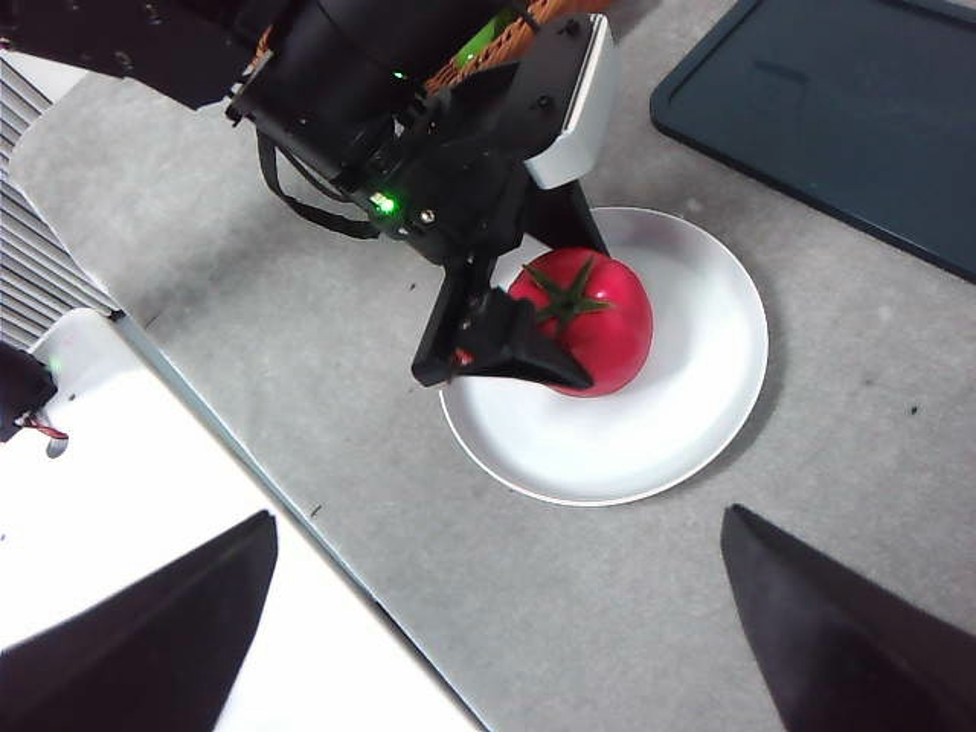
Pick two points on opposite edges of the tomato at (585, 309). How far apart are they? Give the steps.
Actual size: about 7.8 cm
Endpoints: (558, 249), (620, 387)
Size in the image = sqrt((620 - 558)^2 + (387 - 249)^2) = 151 px
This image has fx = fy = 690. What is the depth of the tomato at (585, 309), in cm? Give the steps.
Depth = focal length * actual size / size in the image = 690 * 7.8 / 151 = 35.6 cm
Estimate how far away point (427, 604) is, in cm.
37.0
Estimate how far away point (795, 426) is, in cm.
35.4
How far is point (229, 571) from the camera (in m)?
0.103
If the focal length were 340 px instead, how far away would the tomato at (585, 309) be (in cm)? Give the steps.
Depth = focal length * actual size / size in the image = 340 * 7.8 / 151 = 17.6 cm
